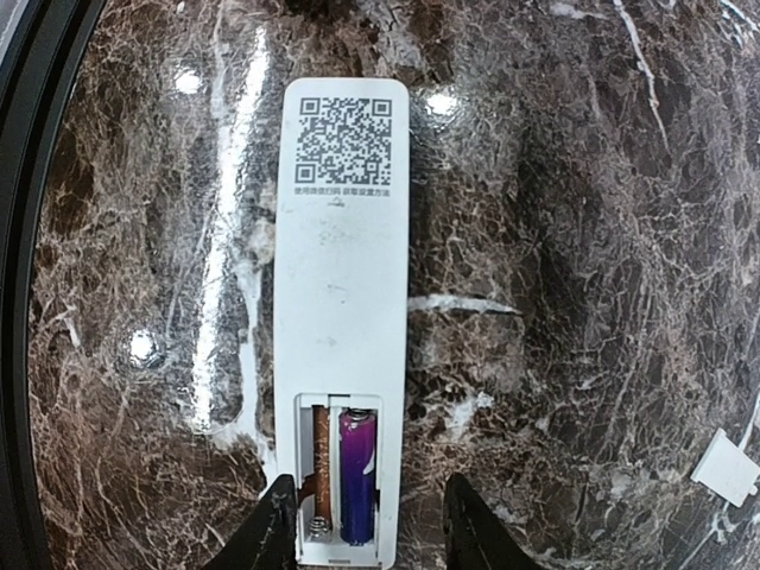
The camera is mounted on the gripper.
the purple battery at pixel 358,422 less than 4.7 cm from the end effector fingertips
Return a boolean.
True
